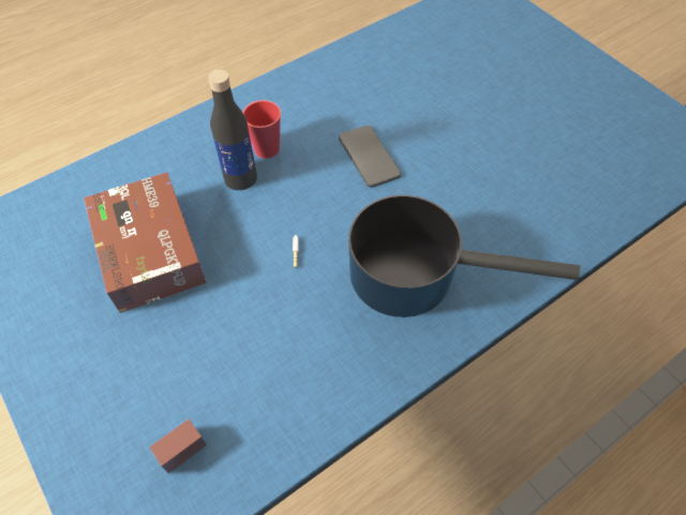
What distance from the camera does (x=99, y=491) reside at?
811 mm

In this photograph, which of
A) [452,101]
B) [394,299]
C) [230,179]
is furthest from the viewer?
[452,101]

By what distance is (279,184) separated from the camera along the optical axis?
1.10 m

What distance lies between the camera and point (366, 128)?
1.16 metres

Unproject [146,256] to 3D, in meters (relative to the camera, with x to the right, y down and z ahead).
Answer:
(-0.302, -0.001, 0.938)

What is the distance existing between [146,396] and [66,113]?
1.68m

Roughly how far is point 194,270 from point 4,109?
5.650 feet

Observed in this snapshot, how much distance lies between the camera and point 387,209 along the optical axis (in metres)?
0.98

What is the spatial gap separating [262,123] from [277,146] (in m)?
0.05

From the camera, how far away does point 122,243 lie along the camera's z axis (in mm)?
953

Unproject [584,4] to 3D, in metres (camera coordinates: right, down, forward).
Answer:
(1.011, -1.056, 2.555)

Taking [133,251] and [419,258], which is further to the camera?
[419,258]

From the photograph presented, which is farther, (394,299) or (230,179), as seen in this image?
(230,179)

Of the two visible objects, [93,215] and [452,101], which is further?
[452,101]

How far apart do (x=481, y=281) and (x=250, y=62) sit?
1694mm

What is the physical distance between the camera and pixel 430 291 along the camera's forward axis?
2.933 feet

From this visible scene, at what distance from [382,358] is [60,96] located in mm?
1905

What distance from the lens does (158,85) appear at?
7.539 ft

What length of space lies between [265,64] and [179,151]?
1331mm

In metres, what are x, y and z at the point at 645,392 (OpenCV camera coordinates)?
(0.245, 0.109, 0.494)

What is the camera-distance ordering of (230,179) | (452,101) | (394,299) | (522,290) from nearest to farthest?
(394,299) → (522,290) → (230,179) → (452,101)

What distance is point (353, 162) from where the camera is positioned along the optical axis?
1123mm

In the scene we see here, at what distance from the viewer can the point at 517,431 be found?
1572mm
